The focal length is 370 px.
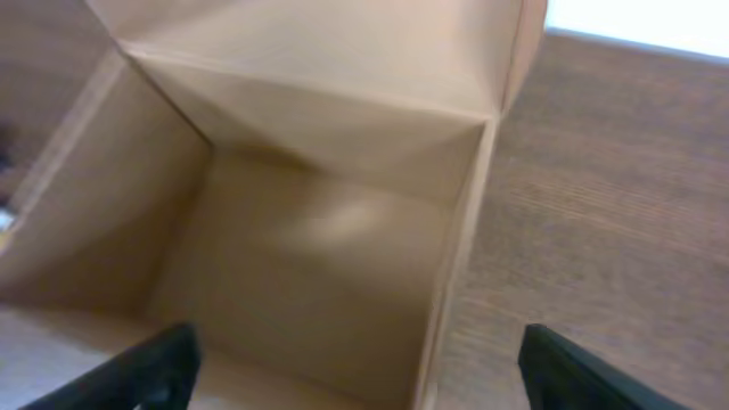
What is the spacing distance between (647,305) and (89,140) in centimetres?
30.5

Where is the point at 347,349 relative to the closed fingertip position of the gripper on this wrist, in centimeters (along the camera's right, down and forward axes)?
(-0.8, 5.1, 12.2)

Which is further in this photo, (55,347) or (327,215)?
(327,215)

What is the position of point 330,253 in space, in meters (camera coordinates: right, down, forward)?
(-0.019, 0.032, 0.237)

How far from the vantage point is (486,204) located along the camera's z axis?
0.236 metres

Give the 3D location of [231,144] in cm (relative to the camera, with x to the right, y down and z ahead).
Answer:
(-8.6, -4.0, 24.5)

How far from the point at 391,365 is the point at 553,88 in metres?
0.215

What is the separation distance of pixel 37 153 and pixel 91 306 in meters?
0.174

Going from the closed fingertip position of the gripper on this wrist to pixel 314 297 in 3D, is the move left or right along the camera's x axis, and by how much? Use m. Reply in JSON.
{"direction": "left", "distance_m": 0.028}

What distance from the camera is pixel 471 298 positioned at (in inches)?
8.58

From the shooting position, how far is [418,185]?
218mm

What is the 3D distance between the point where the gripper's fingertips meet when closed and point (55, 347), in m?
0.134

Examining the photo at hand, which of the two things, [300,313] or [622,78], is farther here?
[622,78]

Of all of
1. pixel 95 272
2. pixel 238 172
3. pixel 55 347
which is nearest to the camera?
pixel 55 347

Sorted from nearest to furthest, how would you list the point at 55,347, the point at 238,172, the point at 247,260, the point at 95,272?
1. the point at 55,347
2. the point at 95,272
3. the point at 247,260
4. the point at 238,172

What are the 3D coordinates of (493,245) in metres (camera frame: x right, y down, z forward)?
(0.081, 0.026, 0.227)

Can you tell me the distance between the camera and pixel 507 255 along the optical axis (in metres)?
0.224

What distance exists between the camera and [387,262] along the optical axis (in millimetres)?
231

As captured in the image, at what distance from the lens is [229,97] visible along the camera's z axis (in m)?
0.189

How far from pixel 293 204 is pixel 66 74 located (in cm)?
24.7

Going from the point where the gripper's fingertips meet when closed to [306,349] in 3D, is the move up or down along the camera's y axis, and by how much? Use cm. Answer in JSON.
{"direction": "down", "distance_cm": 5.2}

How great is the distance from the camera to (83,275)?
0.190 m

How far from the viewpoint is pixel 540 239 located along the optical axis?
0.225m

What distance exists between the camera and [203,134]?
0.244m

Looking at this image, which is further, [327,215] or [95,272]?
[327,215]

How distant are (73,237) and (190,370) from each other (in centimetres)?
13.6

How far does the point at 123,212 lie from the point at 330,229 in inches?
4.69
